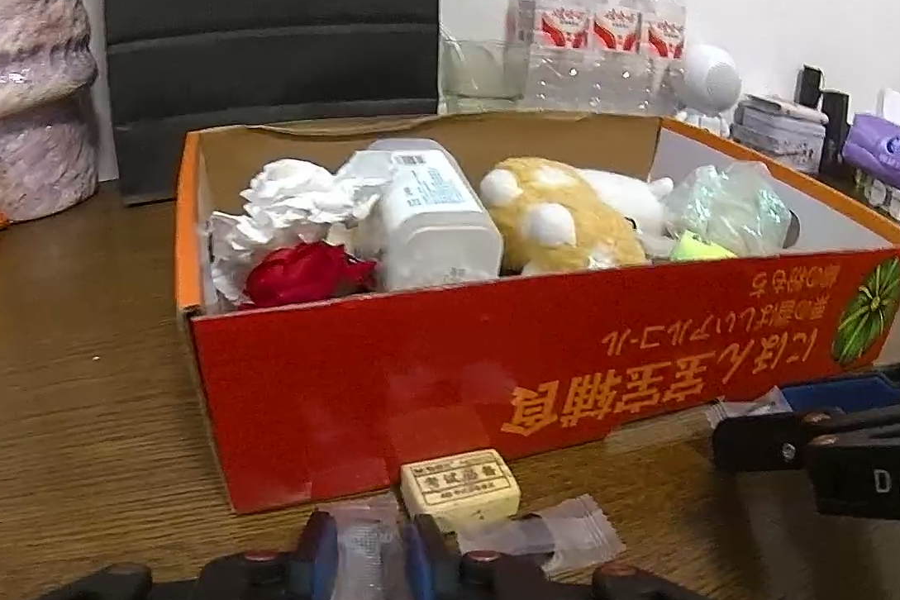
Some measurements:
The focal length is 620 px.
Which is farther out, the plastic bottle at (617, 11) or the small yellow eraser box at (461, 488)?
plastic bottle
what length is the small yellow eraser box at (461, 488)
Give it in mm. Leave out the unit.
34
Looking at this photo, what's the depth of the plush toy at (553, 224)? Give it in mm. Leave out the unit.
253
